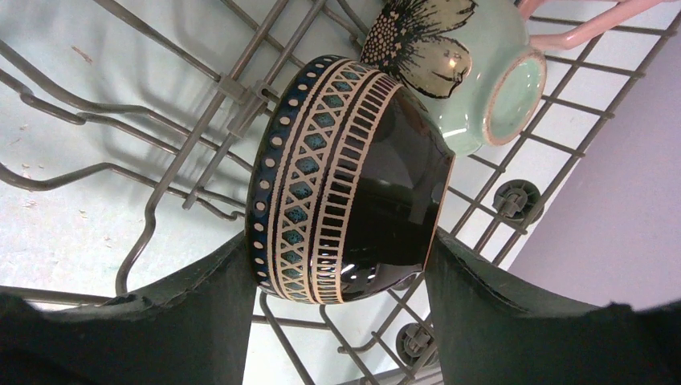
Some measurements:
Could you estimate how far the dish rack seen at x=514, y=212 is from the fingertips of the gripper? 5.3 in, roughly.
